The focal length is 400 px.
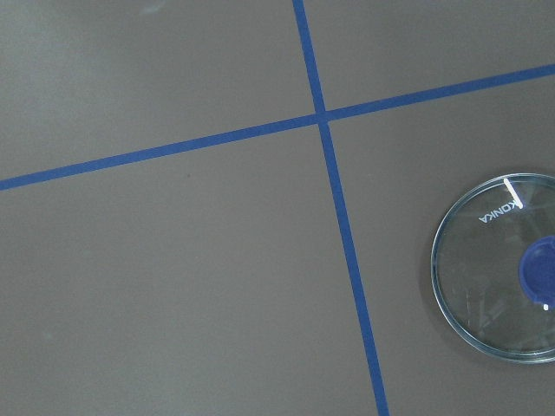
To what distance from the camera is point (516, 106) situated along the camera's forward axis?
38.4cm

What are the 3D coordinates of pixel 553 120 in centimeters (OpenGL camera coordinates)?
(26.3, 8.5, -38.2)

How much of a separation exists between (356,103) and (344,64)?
0.040 metres

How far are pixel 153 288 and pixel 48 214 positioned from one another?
0.131 metres

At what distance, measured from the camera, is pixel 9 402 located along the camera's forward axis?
1.315 feet

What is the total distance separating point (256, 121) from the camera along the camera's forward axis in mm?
396

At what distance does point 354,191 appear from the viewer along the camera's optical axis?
39.0 cm

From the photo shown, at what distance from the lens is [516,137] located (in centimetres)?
38.3

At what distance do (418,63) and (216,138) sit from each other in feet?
0.688

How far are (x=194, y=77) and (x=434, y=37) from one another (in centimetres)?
23.7

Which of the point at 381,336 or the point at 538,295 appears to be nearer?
the point at 538,295

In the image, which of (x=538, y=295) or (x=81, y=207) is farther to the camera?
(x=81, y=207)

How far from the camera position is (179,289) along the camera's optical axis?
39.6 cm

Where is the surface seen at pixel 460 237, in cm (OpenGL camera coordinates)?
(17.3, -2.6, -38.3)

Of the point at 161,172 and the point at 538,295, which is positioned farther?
the point at 161,172

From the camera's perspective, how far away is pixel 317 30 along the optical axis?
1.298 feet

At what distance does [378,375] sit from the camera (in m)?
0.384

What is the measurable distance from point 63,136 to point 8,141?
59 millimetres

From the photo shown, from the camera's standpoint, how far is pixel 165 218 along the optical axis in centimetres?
39.8

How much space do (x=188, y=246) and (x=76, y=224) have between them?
0.379 feet

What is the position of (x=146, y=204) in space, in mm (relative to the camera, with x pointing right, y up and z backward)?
(-130, 6, -399)
